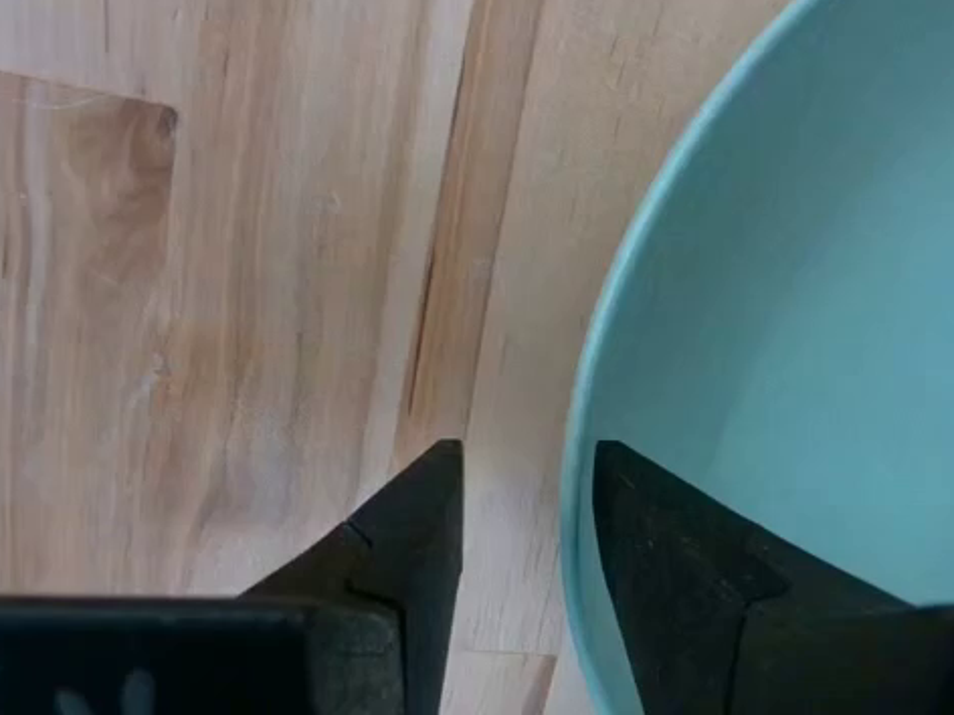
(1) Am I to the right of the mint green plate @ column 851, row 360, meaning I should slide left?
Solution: no
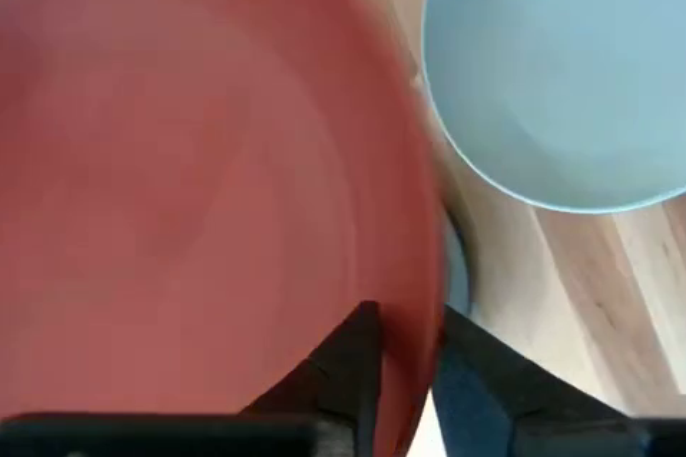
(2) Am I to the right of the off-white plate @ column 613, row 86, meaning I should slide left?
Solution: no
